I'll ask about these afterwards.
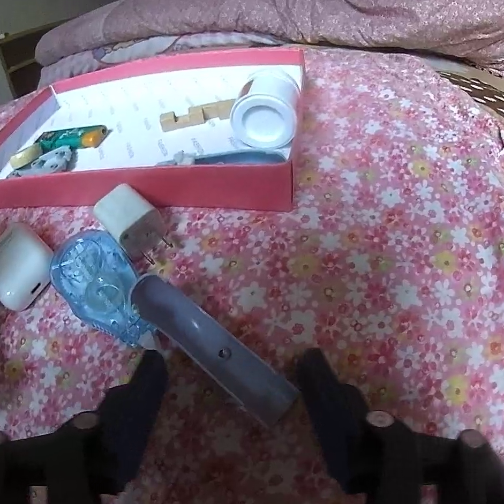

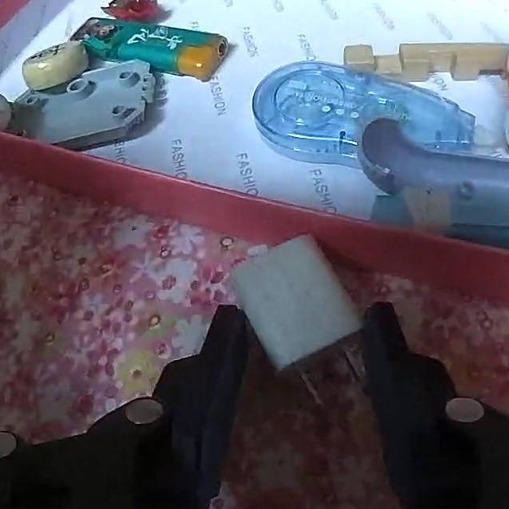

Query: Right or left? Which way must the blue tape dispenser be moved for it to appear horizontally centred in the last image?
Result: left
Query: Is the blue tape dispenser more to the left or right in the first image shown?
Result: left
